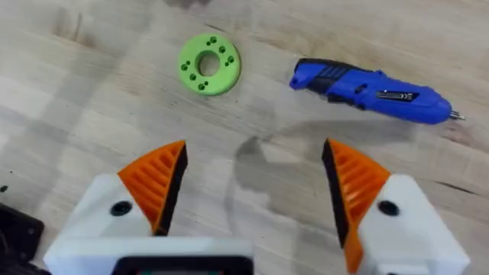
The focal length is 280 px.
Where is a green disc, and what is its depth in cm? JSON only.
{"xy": [206, 44], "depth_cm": 40.0}
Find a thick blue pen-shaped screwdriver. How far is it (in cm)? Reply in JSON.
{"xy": [352, 85], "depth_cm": 35.4}
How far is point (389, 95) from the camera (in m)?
0.346
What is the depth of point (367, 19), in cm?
39.3
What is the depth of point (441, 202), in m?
0.383
